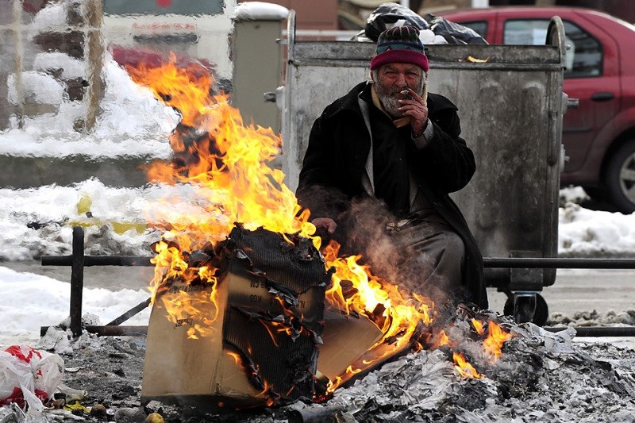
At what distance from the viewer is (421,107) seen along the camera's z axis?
10469 mm

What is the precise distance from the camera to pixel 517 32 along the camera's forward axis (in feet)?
78.2

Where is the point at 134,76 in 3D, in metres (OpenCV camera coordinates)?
(-1.26, -0.93, 15.31)

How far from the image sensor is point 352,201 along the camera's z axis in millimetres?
10945

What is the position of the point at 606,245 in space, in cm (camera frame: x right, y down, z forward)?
(285, 34, 2195)

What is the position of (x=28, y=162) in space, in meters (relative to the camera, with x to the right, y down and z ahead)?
(-2.56, -0.44, 19.67)

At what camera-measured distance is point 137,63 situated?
17.1 metres

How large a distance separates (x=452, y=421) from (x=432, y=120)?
280cm

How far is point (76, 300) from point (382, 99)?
7.19 ft

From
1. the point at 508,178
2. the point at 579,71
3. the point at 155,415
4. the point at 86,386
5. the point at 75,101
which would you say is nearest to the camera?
the point at 155,415

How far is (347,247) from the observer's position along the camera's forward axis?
10734 mm

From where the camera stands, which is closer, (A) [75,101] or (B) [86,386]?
(B) [86,386]

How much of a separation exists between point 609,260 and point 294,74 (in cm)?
252

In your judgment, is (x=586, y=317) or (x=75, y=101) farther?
(x=75, y=101)

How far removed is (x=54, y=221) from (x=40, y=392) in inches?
427

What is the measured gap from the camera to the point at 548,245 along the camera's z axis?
1427 centimetres

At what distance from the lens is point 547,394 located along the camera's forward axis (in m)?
9.49

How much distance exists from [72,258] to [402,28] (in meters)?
2.36

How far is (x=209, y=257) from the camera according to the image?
29.6 feet

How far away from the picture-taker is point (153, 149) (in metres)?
18.6

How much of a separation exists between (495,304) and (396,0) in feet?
54.0

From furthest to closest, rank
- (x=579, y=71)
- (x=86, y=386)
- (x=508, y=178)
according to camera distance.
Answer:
(x=579, y=71) → (x=508, y=178) → (x=86, y=386)

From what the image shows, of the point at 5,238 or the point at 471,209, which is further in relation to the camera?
the point at 5,238
